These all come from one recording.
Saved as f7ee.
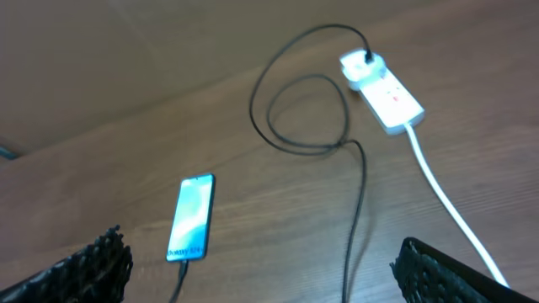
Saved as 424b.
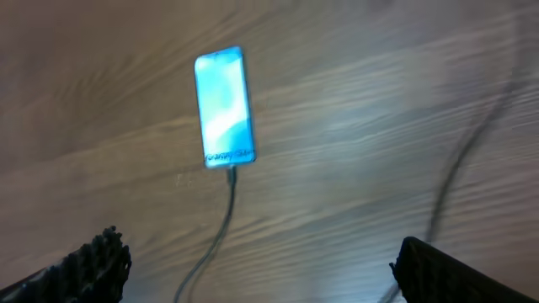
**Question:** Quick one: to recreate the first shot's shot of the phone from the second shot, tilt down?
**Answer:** no

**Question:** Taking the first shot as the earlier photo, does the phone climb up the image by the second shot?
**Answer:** yes

